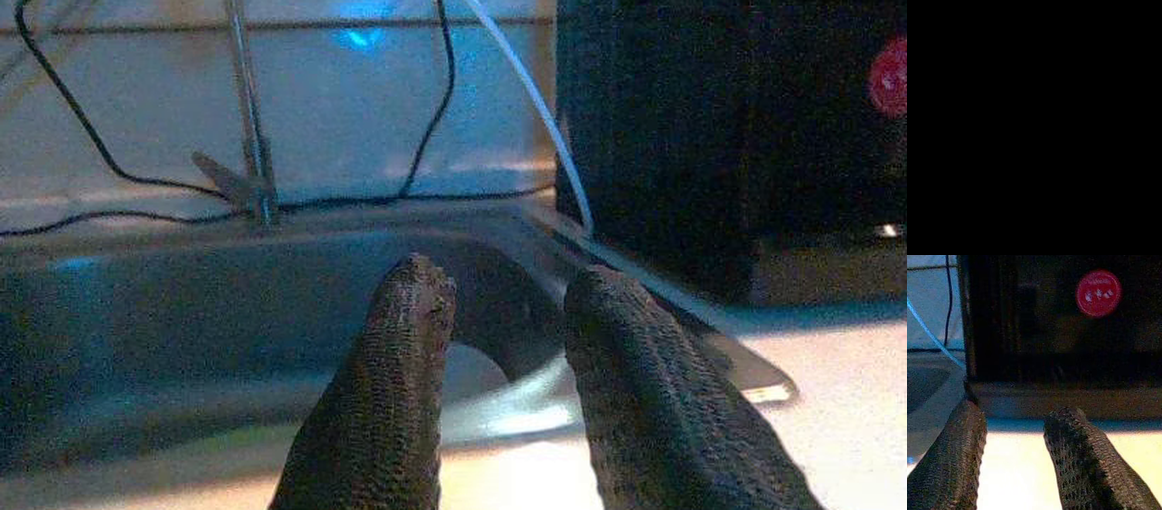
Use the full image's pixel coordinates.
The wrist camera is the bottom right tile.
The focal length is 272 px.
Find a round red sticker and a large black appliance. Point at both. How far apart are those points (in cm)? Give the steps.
Round red sticker: at (1098, 293), depth: about 29.9 cm
Large black appliance: at (1087, 309), depth: about 30.7 cm
Difference in the image plane: about 1.8 cm
Depth difference = 30.7 - 29.9 = 0.8 cm
Total distance = sqrt(difference in the image plane^2 + depth difference^2) = sqrt(1.8^2 + 0.8^2) = 2.0 cm
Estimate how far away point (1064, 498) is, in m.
0.085
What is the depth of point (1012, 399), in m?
0.272
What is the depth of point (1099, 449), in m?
0.070
